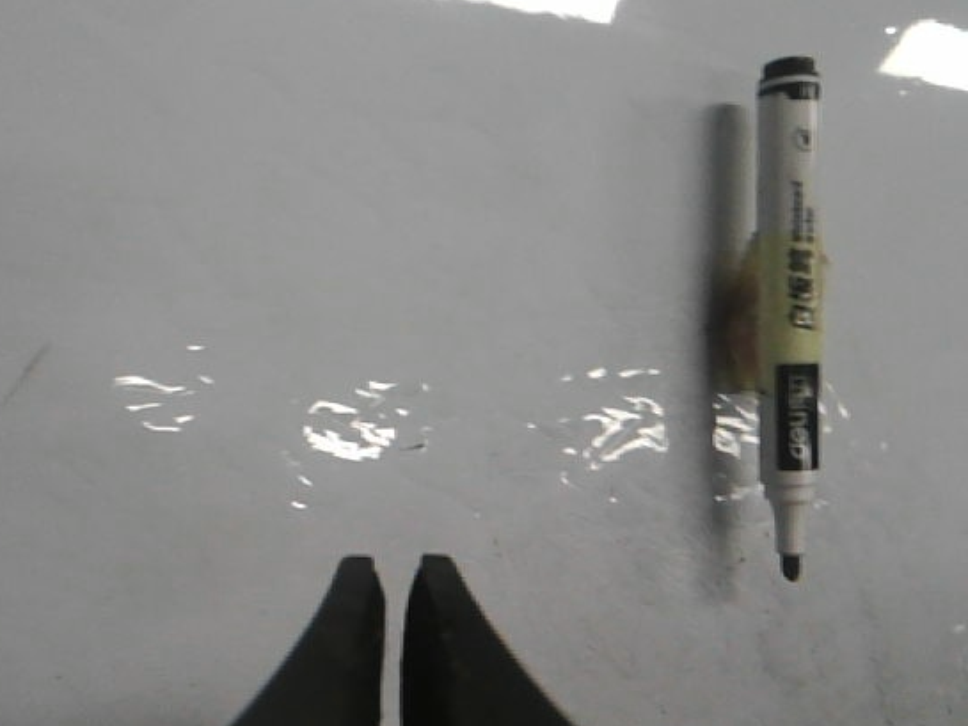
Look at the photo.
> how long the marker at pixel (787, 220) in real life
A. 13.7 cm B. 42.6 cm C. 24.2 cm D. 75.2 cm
A. 13.7 cm
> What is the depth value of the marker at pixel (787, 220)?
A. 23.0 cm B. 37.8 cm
A. 23.0 cm
